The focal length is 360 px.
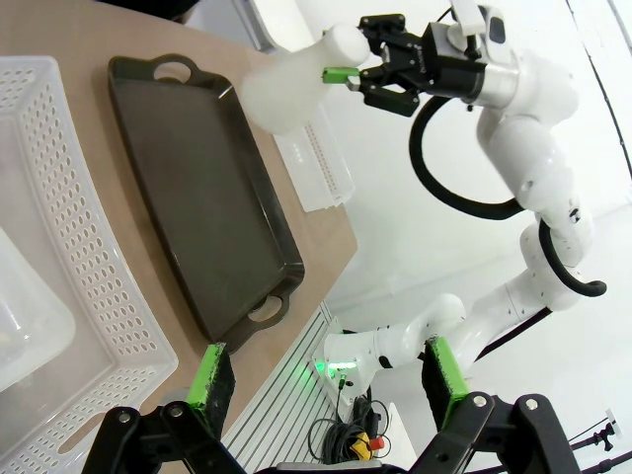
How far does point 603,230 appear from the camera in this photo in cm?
136.2

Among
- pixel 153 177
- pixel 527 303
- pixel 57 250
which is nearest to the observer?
pixel 57 250

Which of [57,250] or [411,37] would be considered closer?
[57,250]

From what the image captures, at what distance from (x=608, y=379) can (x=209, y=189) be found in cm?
218.2

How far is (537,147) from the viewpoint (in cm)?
37.3

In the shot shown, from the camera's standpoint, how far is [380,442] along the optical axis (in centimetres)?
92.7

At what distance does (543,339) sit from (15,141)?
2.02 m

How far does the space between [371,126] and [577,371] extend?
168.3 cm

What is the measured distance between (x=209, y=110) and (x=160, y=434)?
1.819 feet

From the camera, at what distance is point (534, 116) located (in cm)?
37.9

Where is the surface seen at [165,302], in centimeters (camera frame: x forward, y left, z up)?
(36.9, 16.6, -6.7)

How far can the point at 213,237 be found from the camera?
0.47 m

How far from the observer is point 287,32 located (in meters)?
1.08

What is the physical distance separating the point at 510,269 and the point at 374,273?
2.342 ft

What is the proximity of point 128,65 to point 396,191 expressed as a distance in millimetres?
1422

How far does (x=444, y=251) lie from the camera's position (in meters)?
1.71

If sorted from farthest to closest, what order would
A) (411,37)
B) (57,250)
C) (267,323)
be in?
1. (267,323)
2. (411,37)
3. (57,250)

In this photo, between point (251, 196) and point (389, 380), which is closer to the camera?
point (251, 196)

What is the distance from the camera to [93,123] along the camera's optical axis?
331 millimetres

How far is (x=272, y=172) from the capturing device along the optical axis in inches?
27.33

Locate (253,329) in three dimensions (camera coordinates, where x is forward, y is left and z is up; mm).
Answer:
(460, 82, -116)

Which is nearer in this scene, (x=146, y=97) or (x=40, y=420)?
(x=40, y=420)

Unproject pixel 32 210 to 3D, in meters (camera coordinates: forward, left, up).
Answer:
(0.247, 0.252, 0.027)
